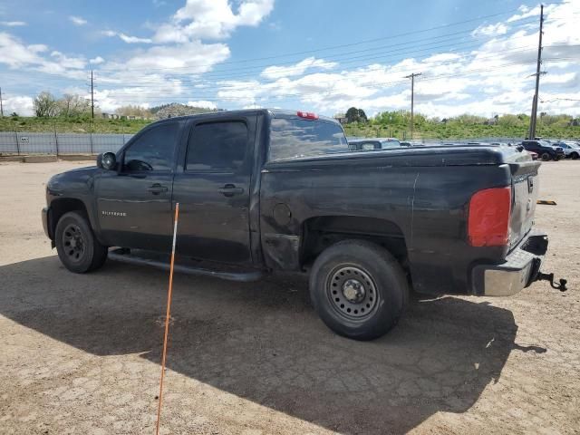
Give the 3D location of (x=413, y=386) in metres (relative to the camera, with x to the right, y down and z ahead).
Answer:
(0.84, 1.15, 3.10)

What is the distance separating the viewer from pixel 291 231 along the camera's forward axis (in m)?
3.96

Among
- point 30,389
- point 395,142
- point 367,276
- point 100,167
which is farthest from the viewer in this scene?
point 395,142

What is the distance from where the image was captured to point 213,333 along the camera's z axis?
4000 mm

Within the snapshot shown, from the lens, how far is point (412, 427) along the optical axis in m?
2.66

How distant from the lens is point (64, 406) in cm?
288

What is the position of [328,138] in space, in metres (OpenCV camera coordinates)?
(0.44, -0.90, 5.21)

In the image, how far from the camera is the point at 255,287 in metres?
5.28

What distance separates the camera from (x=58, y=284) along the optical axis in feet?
17.7

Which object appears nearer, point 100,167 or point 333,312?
point 333,312

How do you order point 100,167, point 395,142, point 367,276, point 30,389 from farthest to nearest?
point 395,142 > point 100,167 > point 367,276 > point 30,389

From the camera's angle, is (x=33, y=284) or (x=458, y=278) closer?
(x=458, y=278)

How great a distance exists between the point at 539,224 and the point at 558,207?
2892mm

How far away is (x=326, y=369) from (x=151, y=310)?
2066 mm

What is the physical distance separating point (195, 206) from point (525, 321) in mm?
3306

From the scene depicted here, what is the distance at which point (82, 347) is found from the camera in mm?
3717

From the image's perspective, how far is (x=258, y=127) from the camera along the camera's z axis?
4309 mm

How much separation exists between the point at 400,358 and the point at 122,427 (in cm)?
200

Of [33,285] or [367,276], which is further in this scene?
[33,285]

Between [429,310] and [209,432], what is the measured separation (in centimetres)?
266

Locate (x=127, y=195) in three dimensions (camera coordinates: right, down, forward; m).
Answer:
(-1.81, -0.25, 5.10)

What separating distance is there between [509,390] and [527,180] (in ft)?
5.59

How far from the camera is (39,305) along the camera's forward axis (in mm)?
4691
